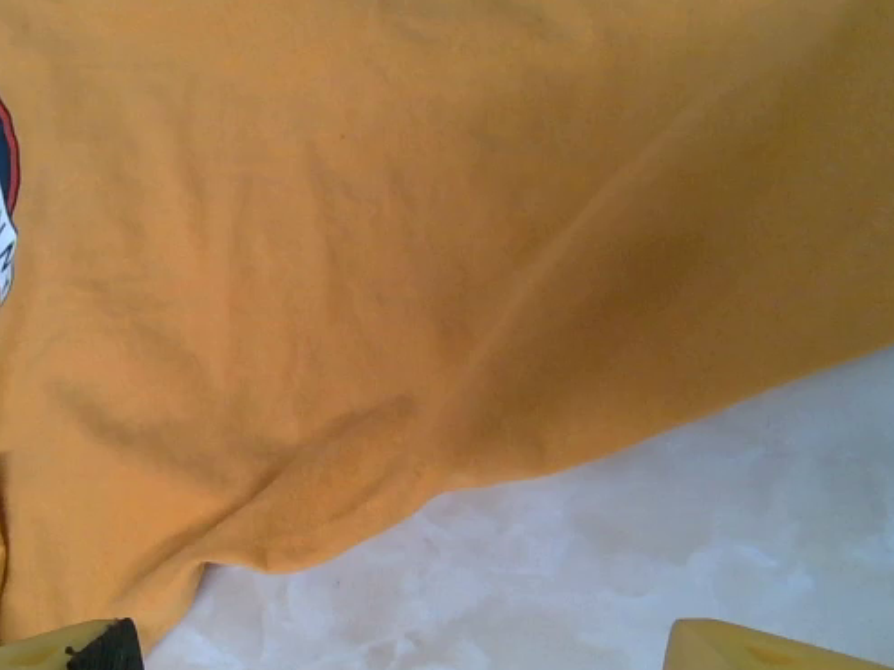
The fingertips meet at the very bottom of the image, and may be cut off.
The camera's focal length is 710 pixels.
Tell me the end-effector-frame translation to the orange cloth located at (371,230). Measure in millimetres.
8 mm to the left, then 20 mm up, then 153 mm forward

